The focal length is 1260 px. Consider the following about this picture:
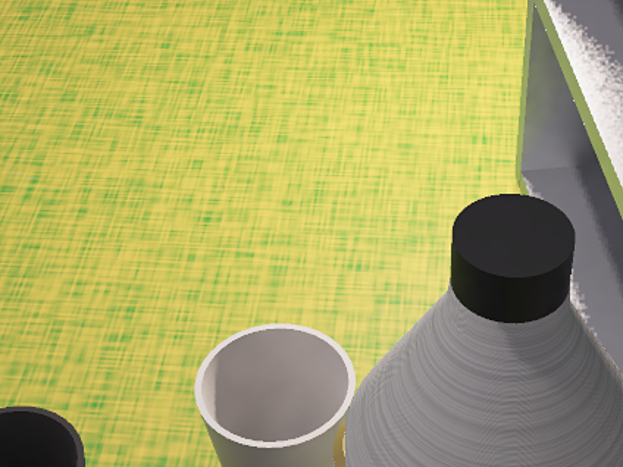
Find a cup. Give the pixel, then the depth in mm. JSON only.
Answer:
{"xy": [276, 406], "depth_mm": 624}

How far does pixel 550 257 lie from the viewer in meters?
0.300

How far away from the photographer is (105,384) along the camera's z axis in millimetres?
688

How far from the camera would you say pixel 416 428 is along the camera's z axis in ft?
1.085

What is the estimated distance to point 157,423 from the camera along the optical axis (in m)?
0.666
